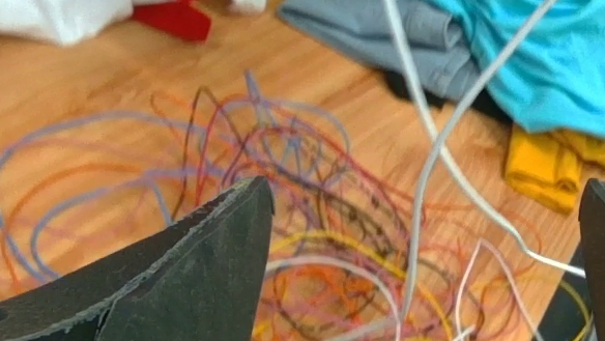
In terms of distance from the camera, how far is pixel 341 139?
0.59 meters

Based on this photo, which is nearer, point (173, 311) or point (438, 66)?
point (173, 311)

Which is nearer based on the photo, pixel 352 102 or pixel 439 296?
pixel 439 296

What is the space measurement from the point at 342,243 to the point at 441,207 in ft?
0.34

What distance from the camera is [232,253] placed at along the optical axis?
0.414ft

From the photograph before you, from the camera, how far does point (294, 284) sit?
467 millimetres

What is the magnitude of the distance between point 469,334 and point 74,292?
424mm

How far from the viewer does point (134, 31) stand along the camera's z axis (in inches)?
24.08

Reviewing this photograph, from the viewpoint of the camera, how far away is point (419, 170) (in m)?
0.59

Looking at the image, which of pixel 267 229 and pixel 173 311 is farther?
pixel 267 229

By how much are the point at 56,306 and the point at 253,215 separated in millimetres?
55

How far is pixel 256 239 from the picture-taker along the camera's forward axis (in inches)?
5.61

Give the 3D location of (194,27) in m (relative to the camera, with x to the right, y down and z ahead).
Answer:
(-0.093, -0.127, 0.611)

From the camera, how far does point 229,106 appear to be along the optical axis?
0.58 metres

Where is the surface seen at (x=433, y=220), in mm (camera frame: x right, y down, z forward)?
(108, 41, 547)

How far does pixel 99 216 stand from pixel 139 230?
0.03 m

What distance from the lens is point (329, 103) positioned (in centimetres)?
61.6

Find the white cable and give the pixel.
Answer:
(501, 64)
